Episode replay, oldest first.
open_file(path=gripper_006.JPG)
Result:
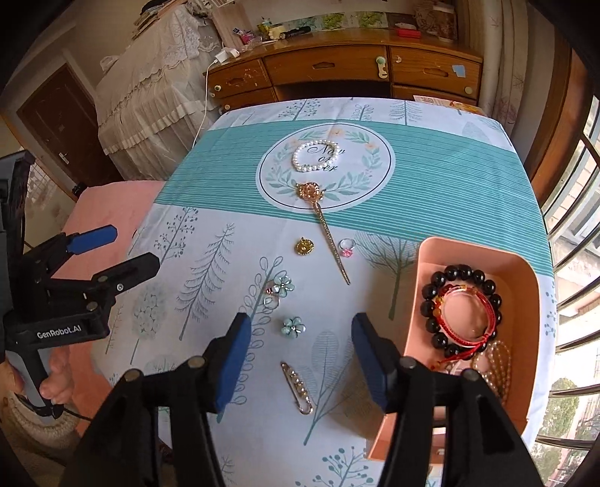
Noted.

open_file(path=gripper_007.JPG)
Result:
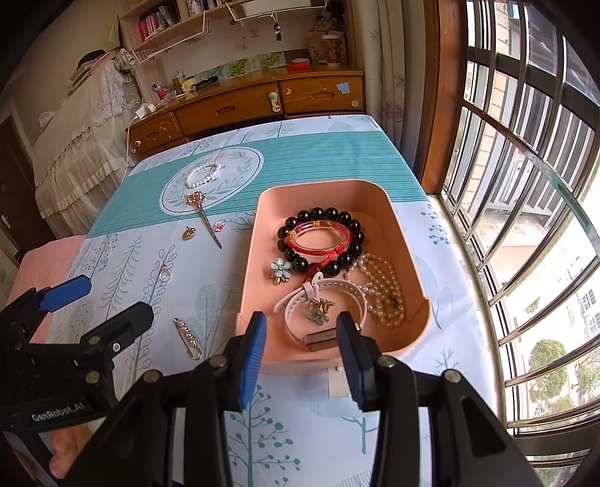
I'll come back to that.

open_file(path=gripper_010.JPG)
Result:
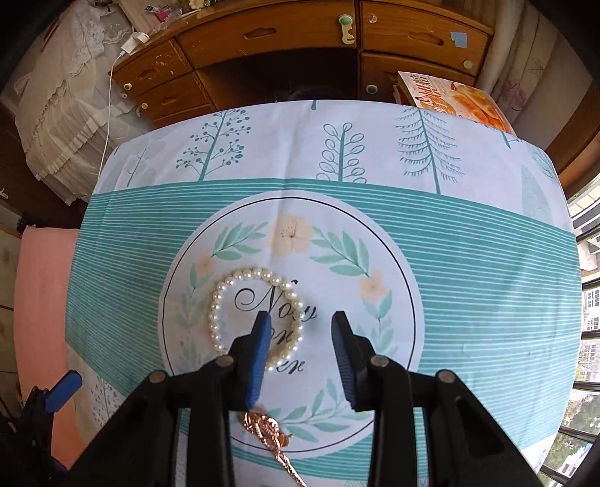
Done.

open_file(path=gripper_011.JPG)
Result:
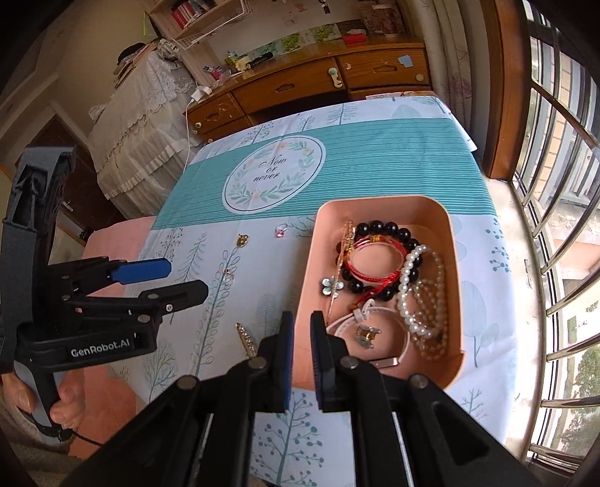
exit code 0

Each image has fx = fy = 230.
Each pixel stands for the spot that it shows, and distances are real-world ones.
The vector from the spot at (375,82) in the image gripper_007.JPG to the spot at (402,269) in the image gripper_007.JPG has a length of 86.8 cm.
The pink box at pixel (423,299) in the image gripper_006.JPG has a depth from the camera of 18.5 cm.
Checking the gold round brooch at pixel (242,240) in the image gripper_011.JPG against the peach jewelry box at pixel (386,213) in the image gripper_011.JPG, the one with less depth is the peach jewelry box.
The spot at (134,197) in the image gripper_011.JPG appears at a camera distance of 151.0 cm.
